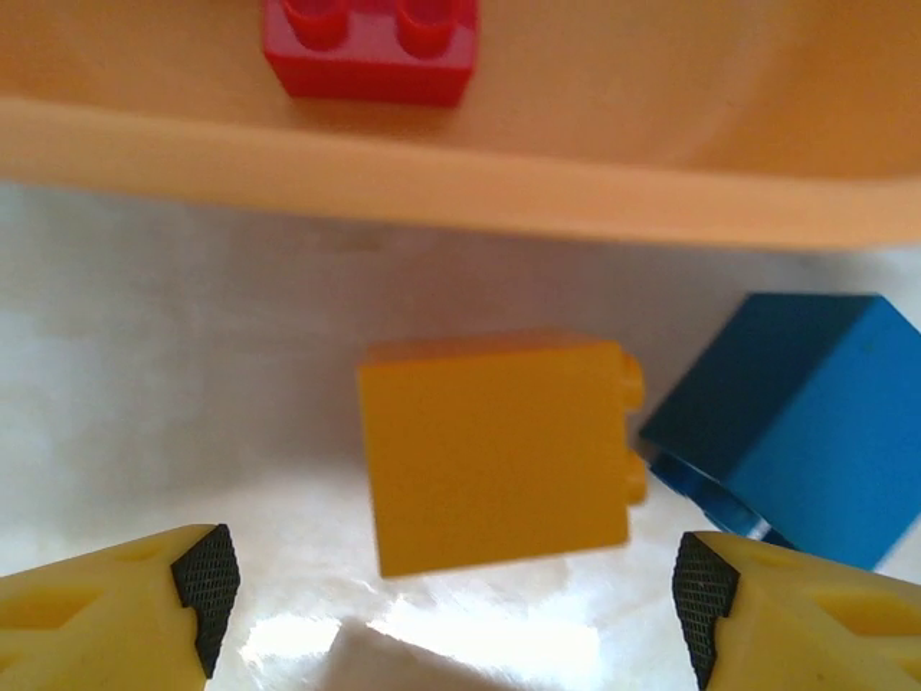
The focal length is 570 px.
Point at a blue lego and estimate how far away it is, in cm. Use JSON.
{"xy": [806, 418], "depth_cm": 8.8}
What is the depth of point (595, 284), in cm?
11.4
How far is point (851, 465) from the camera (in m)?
0.089
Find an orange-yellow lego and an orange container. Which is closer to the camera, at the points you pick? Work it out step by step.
Orange-yellow lego: pixel (497, 454), depth ≈ 8.2 cm
Orange container: pixel (432, 173), depth ≈ 4.4 cm
Comparison: 4.4 < 8.2
Closer to the camera: orange container
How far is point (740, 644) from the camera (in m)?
0.075
